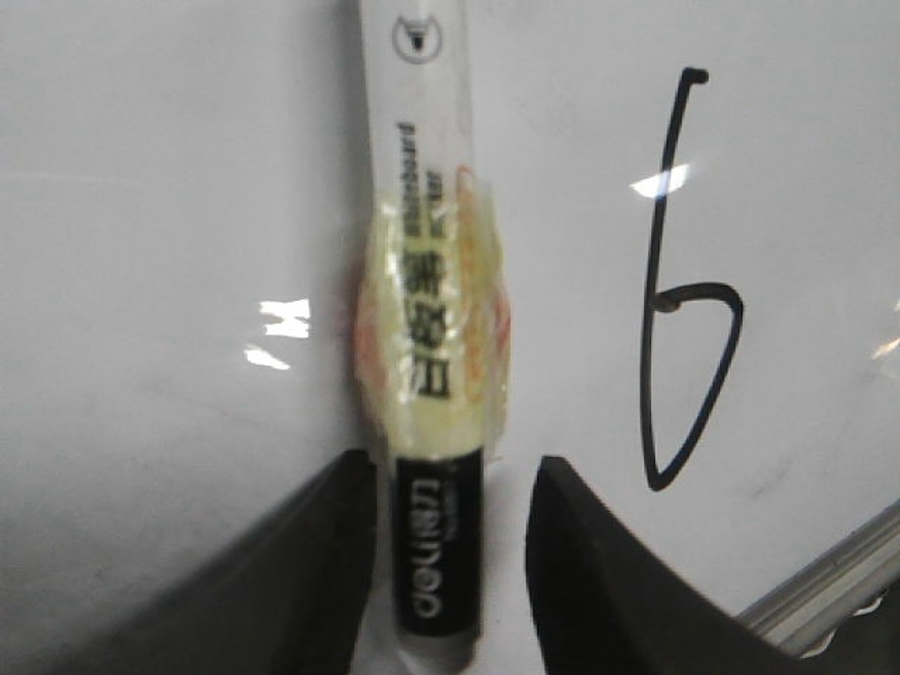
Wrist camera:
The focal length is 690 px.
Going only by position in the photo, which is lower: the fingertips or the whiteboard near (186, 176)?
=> The fingertips are lower in the photo.
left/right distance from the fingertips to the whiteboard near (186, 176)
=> My estimate is 3.5 centimetres to the left.
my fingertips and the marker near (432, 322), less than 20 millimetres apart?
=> No.
